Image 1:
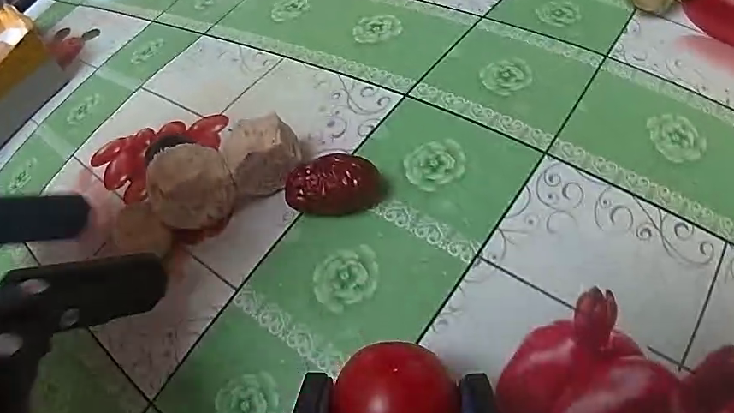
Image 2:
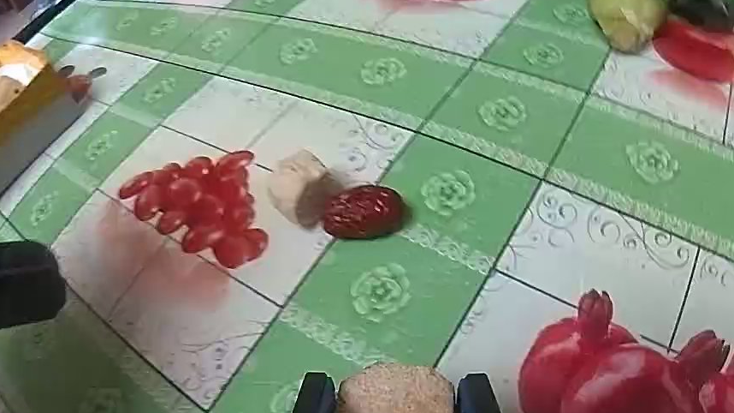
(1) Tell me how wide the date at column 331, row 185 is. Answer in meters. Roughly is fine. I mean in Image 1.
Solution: 0.02
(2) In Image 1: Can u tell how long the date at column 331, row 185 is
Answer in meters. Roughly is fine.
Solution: 0.03
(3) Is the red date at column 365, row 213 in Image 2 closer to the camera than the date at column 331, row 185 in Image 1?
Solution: no
